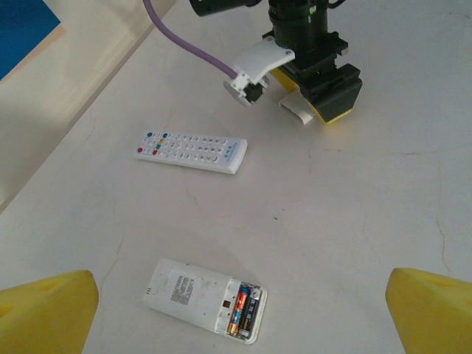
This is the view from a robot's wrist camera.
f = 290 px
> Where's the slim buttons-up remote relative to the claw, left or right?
Left
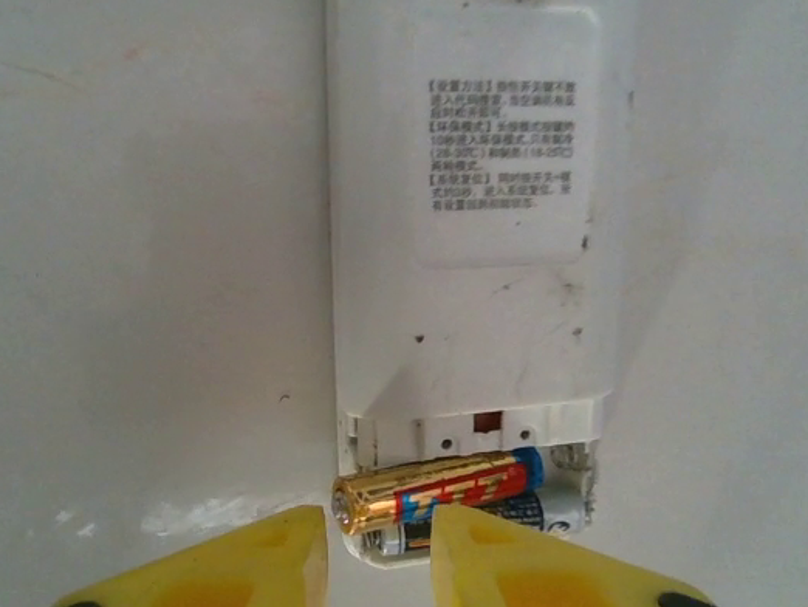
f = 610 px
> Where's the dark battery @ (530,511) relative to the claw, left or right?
Right
